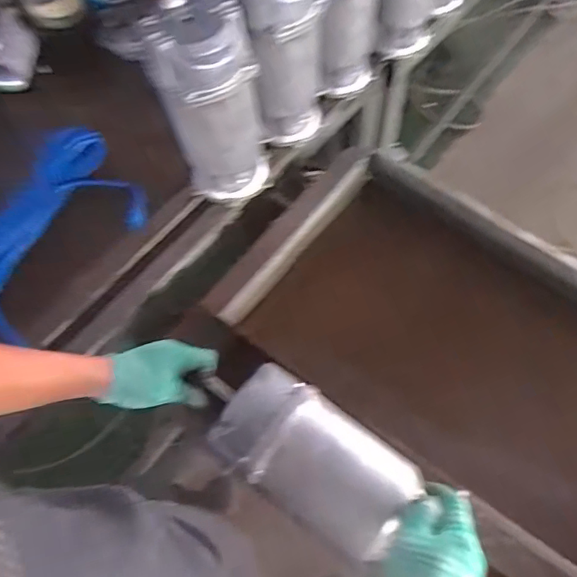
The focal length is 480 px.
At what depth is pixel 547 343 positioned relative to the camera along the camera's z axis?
1.121 m

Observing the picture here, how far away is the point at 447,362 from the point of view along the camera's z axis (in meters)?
1.233

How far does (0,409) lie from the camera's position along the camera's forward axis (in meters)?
0.543

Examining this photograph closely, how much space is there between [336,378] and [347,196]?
55.2 centimetres

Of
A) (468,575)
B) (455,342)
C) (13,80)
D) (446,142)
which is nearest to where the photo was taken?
(468,575)

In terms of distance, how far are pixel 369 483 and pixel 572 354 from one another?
0.826m

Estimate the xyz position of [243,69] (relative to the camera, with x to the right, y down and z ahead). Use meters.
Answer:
(-0.059, -0.296, 0.667)

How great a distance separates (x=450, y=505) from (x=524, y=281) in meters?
0.755

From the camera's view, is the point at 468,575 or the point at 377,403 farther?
the point at 377,403

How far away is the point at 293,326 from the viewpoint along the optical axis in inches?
47.42

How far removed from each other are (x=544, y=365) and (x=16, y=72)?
132.2cm

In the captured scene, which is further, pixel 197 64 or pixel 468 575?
pixel 197 64

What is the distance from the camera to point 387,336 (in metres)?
1.213

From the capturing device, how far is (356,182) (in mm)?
923

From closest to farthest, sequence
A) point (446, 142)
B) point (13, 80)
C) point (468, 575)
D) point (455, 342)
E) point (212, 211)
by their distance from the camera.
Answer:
1. point (468, 575)
2. point (212, 211)
3. point (13, 80)
4. point (455, 342)
5. point (446, 142)

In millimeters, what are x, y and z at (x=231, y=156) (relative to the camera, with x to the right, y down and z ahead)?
(-86, -206, 772)

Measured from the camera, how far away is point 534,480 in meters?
1.176

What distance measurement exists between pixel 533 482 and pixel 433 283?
1.917 ft

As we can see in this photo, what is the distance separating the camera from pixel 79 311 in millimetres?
819

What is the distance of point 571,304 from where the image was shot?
1073mm

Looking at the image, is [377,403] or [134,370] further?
[377,403]

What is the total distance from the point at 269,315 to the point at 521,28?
1.666 metres

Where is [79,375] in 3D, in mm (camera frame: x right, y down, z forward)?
(-231, 97, 568)
